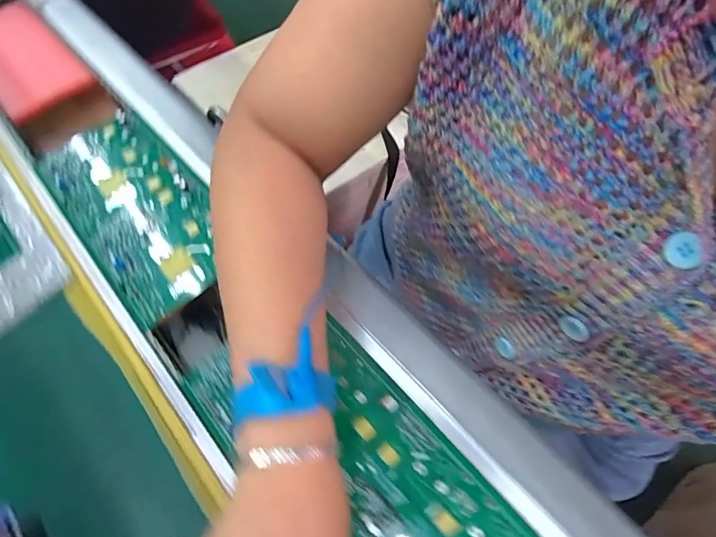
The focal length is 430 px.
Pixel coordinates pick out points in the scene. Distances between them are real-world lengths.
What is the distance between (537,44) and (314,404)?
19.9cm

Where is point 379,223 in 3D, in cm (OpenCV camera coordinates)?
(2.8, -5.9, 56.1)

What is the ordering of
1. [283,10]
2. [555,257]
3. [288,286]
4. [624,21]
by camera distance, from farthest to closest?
[283,10]
[288,286]
[555,257]
[624,21]

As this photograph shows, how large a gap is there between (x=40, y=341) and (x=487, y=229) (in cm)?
35.8

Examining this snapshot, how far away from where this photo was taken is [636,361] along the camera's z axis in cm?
24.7

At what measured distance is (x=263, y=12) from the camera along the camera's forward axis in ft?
6.95

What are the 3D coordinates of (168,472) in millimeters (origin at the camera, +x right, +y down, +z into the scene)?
(-141, 152, 322)

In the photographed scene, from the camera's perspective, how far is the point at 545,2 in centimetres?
18.2

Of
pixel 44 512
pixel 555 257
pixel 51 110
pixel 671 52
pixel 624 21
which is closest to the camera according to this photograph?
pixel 671 52

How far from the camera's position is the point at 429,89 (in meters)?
0.23

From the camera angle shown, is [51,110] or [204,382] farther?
[51,110]

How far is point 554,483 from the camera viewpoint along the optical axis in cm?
28.8

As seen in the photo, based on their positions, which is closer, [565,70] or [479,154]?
[565,70]

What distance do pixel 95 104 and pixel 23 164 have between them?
0.22 meters

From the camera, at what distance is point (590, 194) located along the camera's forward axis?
0.703 ft

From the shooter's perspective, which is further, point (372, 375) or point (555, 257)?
point (372, 375)

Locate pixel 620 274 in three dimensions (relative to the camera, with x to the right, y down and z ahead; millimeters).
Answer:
(138, 3, 231)

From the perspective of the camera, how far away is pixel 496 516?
0.28 metres

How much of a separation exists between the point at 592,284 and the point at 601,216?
0.04 meters

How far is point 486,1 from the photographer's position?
19.1cm

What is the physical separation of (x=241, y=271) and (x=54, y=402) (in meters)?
0.21

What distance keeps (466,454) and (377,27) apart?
27.8 centimetres

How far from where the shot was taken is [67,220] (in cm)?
41.8
